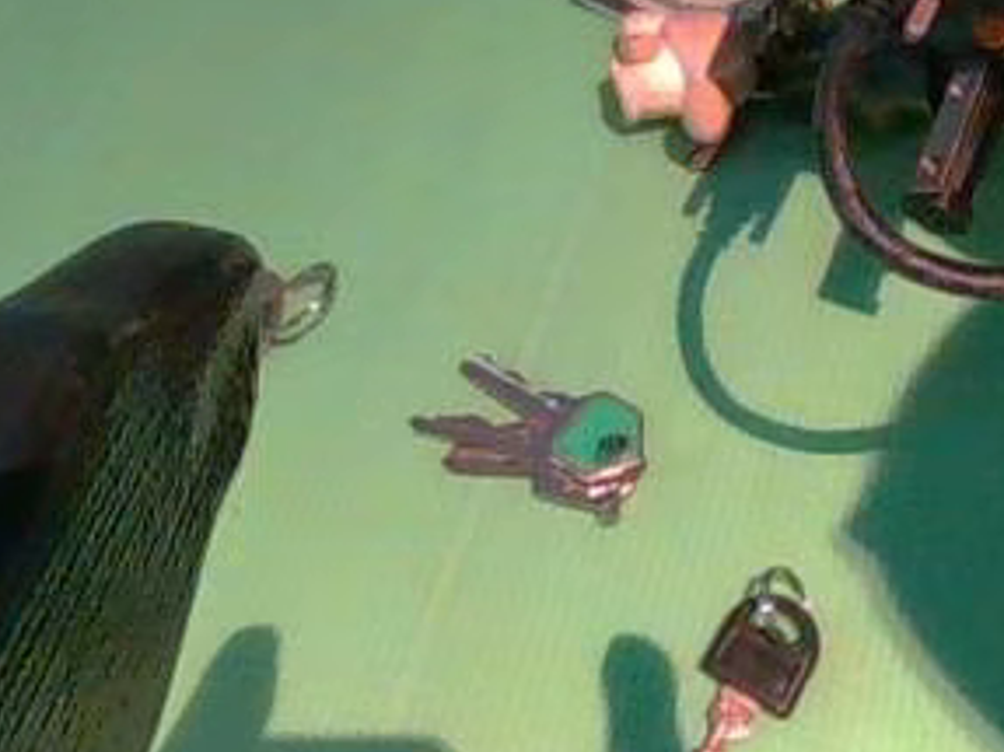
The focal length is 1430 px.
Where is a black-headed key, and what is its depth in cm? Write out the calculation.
Pixel: (753, 659)
Edges: (700, 660), (794, 707)
Size in the image = sqrt((794 - 700)**2 + (707 - 660)**2) = 105 px
Actual size ~ 2.0 cm
Depth = focal length * actual size / size in the image = 1430 * 2.0 / 105 = 27.2 cm
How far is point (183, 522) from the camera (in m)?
0.089
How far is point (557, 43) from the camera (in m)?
0.392
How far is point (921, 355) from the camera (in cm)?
33.1
